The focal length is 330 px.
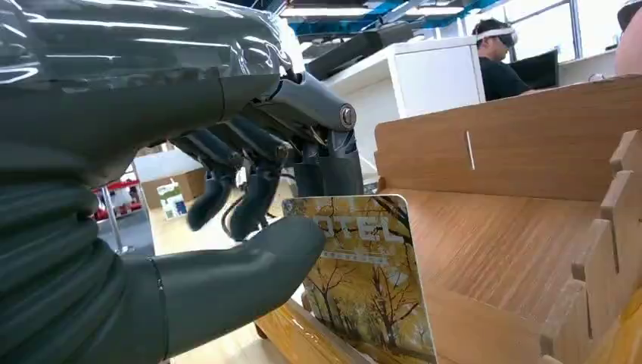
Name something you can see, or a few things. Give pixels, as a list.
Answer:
- card [369,291]

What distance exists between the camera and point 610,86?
0.15 m

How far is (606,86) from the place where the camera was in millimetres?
148
